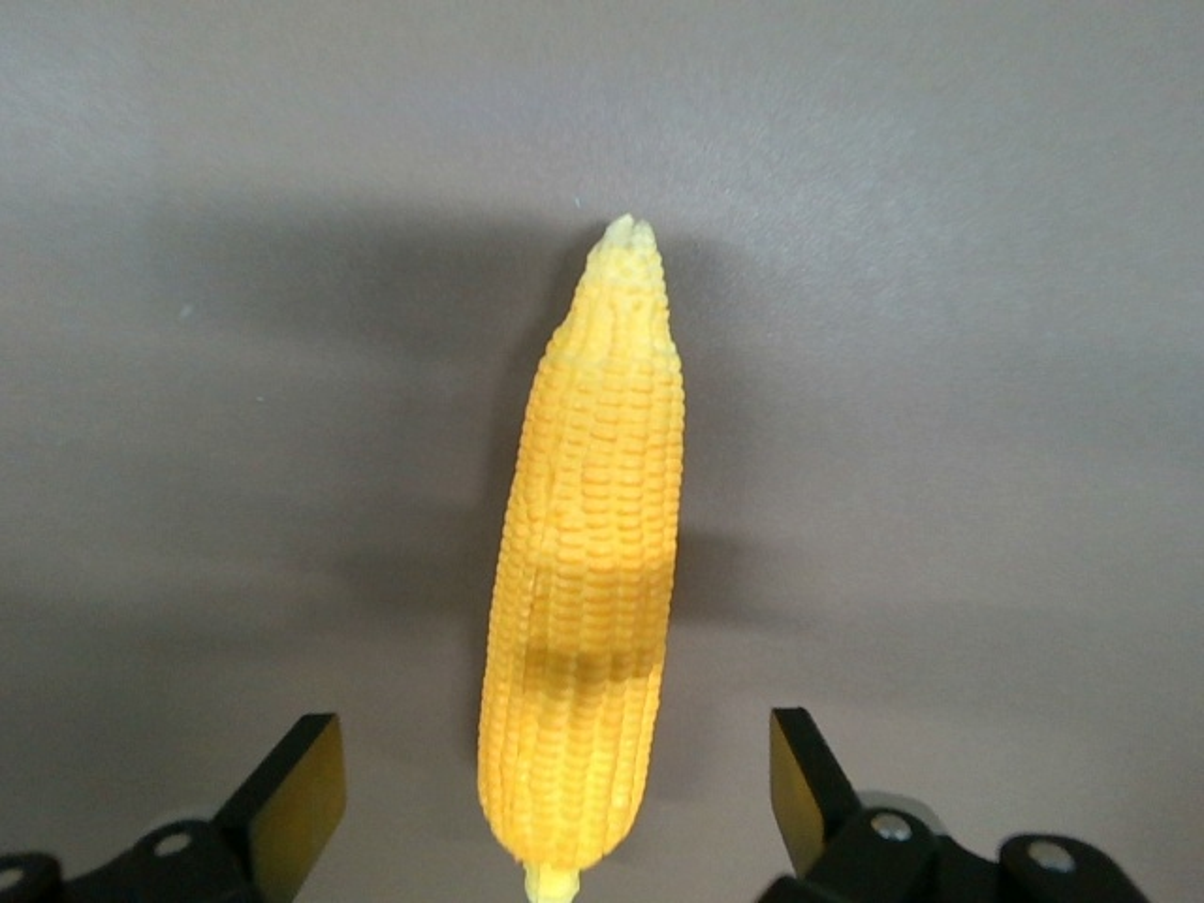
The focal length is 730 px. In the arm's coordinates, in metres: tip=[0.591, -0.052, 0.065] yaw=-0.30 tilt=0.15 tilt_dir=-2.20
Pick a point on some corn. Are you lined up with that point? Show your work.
Corn: at (578, 616)
Going straight down, the gripper lands at: (566, 671)
Error right in the image ≈ 0.004 m
Error up in the image ≈ 0.015 m
Image right, in the arm's axes = (cos(yaw), sin(yaw)) = (cos(-0.30), sin(-0.30)) = (0.955, -0.296)
Image up, in the arm's axes = (-sin(yaw), cos(yaw)) = (0.296, 0.955)
Move = error right × image right + error up × image up = 0.004 × (0.955, -0.296) + 0.015 × (0.296, 0.955) = (0.008, 0.013) m
Goal = tip + move = (0.591, -0.052) + (0.008, 0.013) = (0.599, -0.039) m
Length of the move = √(0.008² + 0.013²) = 0.015 m
Lined up (within 0.02 m)? 0.015 < 0.02, so yes
